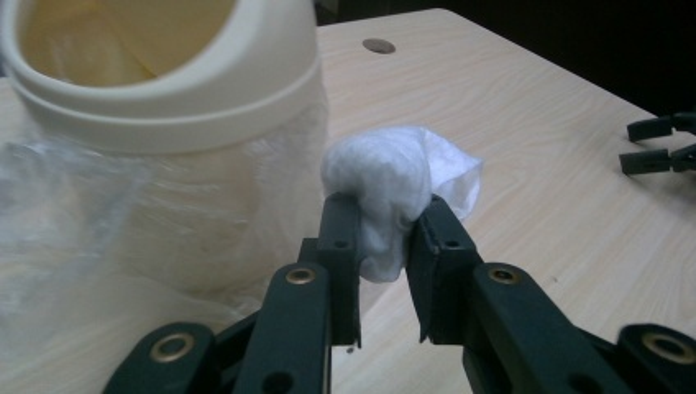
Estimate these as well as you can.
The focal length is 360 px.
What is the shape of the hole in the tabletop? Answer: Round
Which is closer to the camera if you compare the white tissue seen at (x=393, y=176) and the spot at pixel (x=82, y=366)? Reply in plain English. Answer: Looks like the white tissue seen at (x=393, y=176).
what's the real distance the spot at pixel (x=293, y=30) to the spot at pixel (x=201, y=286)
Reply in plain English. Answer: I'd say 5.3 in.
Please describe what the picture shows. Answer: A dark robotic gripper holds a crumpled white tissue or cloth above a light wood-grain table, beside a cream-colored bin with clear plastic around it, while the tips of another dark gripper are visible at the right.
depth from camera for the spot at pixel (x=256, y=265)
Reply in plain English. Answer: Around 7.4 in.
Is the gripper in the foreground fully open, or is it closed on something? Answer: Closed on something
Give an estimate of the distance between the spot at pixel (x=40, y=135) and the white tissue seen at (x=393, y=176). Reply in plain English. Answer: Straight line: 5.3 in.
